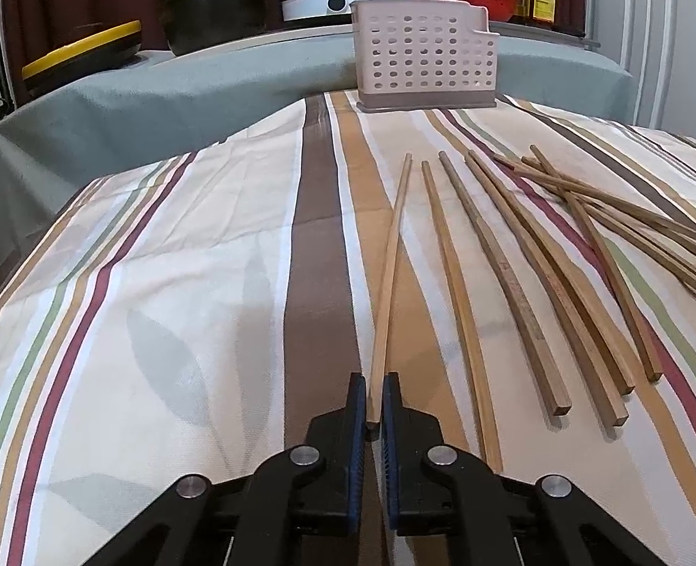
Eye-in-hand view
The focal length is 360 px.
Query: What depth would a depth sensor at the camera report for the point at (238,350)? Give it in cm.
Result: 15.2 centimetres
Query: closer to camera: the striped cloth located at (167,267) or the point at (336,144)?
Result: the striped cloth located at (167,267)
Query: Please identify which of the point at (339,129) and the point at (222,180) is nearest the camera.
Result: the point at (222,180)
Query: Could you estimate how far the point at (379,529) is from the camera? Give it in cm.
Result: 9.2 centimetres
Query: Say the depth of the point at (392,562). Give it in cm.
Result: 8.4 centimetres
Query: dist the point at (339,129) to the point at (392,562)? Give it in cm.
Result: 38.1 centimetres
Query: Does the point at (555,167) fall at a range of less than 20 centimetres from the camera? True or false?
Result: false
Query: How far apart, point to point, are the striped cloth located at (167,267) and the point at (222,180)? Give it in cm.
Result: 12.3 centimetres
